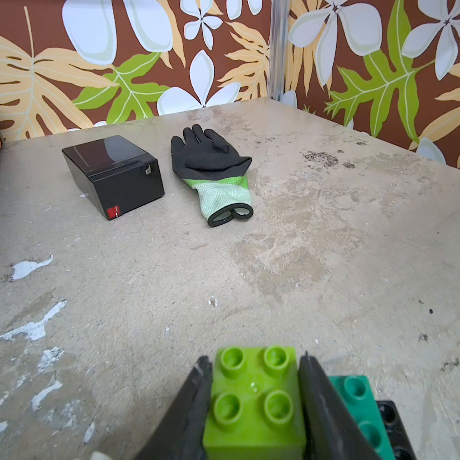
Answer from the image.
### How far the fingers are from the lime brick @ (255, 428)? Report lengths in cm.
2.0 cm.

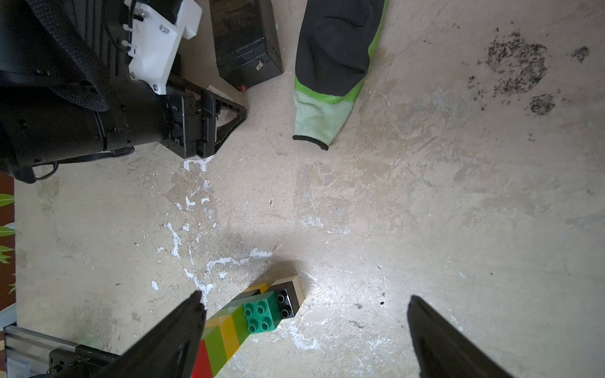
### How far the fingers are from the small black box @ (246, 48)? Report lengths in cm.
26.4 cm.

